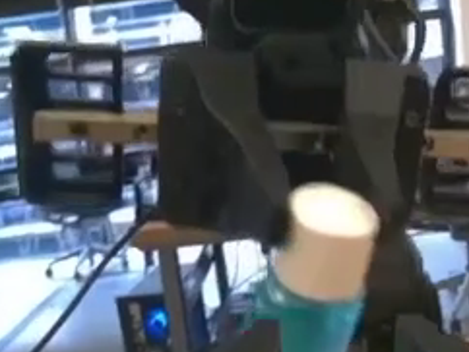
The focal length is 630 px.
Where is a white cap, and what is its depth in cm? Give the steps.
Pixel: (324, 258)
Opposite edges: (313, 298), (339, 188)
Size in pixels = √((339 - 313)² + (298 - 188)²) = 113 px
Physical size ≈ 2.8 cm
Distance = focal length × physical size / size in pixels = 630 × 2.8 / 113 = 15.6 cm
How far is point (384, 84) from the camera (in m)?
0.206
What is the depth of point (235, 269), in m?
3.191
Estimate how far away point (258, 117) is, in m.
0.186
